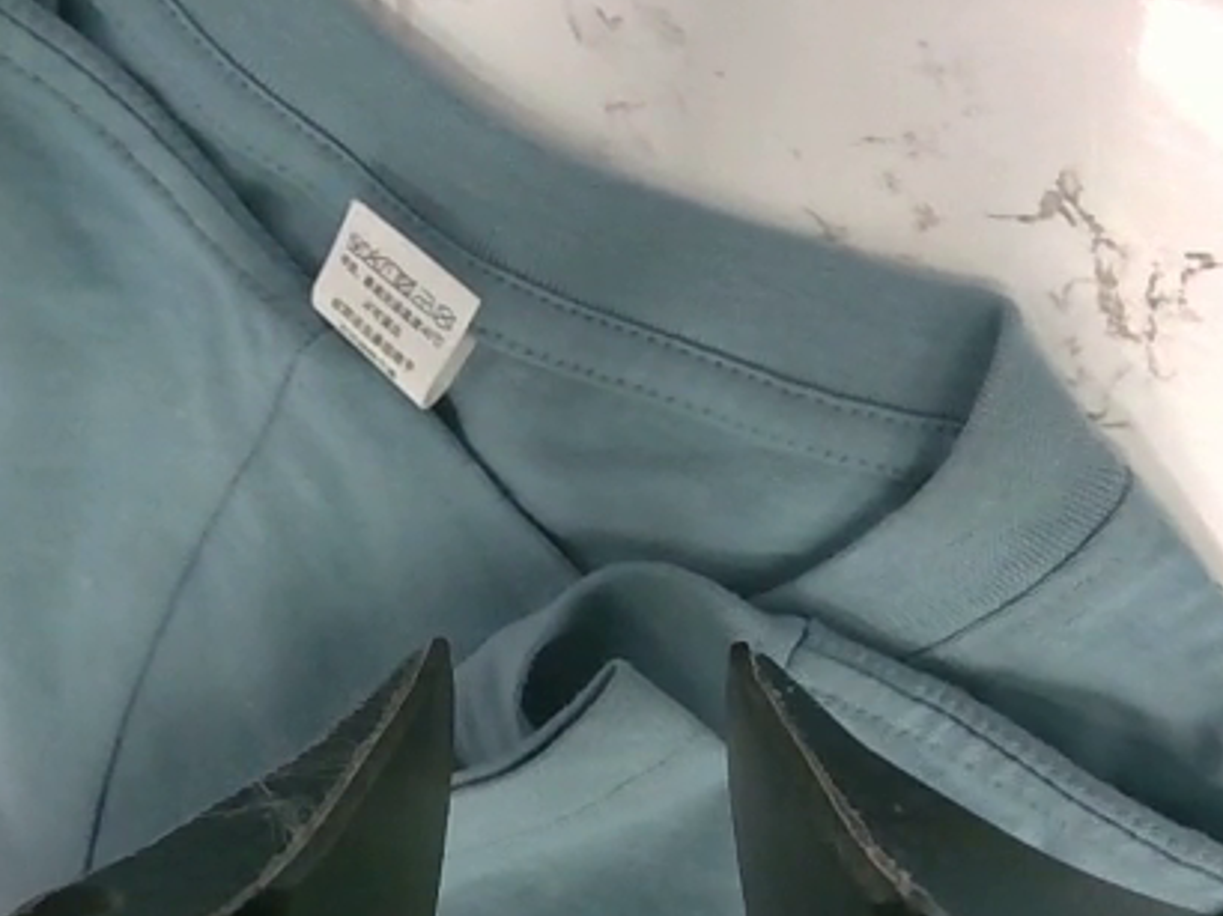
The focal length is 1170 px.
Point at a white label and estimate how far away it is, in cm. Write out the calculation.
Pixel: (398, 305)
Endpoints: (328, 252), (461, 362)
Span in the image = sqrt((461 - 328)^2 + (362 - 252)^2) = 173 px
Physical span ≈ 2.6 cm
Distance from the camera = focal length * physical span / span in the image = 1170 * 2.6 / 173 = 17.6 cm
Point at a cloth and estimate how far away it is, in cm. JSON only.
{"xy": [79, 526], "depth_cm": 21.9}
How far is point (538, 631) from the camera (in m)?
0.181
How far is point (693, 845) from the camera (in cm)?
18.9
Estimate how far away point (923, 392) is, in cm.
16.0
